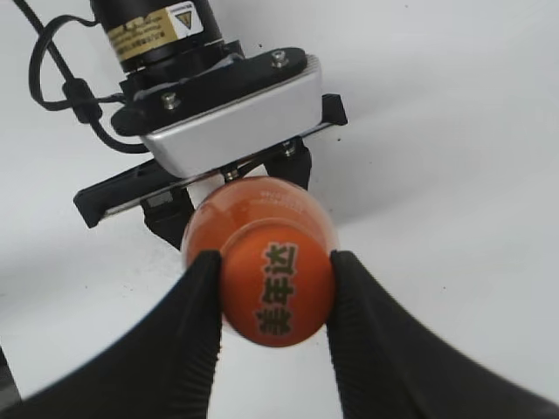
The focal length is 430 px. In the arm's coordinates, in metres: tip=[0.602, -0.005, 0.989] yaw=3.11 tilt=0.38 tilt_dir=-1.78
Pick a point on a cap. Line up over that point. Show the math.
Cap: pixel (278, 294)
Where the gripper would land: (277, 283)
Gap right in the picture ≈ -0.001 m
Gap up in the picture ≈ 0.003 m
Picture right, in the arm's axes = (cos(yaw), sin(yaw)) = (cos(3.11), sin(3.11)) = (-1.000, 0.032)
Picture up, in the arm's axes = (-sin(yaw), cos(yaw)) = (-0.032, -1.000)
Move = gap right × picture right + gap up × picture up = -0.001 × (-1.000, 0.032) + 0.003 × (-0.032, -1.000) = (0.001, -0.003) m
Goal = tip + move = (0.602, -0.005) + (0.001, -0.003) = (0.603, -0.008) m
Distance to move = √(0.001² + (-0.003)²) = 0.003 m
Already lined up (within 0.02 m)? 0.003 < 0.02, so yes
